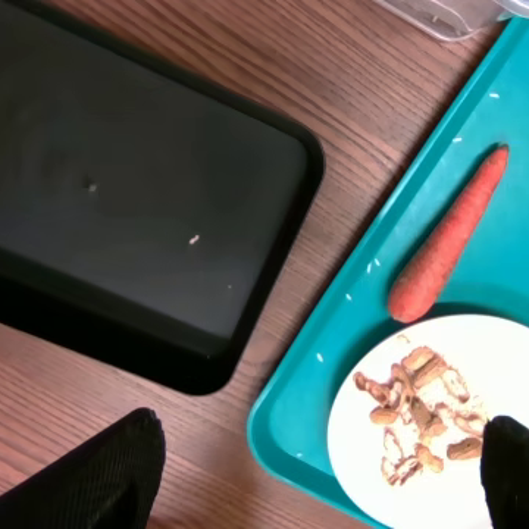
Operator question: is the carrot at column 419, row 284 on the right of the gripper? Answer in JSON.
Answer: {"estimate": true}
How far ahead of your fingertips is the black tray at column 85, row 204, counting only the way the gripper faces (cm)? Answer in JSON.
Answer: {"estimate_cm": 22.7}
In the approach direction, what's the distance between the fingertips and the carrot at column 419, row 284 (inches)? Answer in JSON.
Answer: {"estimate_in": 7.9}
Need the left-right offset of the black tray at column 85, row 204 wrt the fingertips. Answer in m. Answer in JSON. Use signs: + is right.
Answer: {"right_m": -0.157}
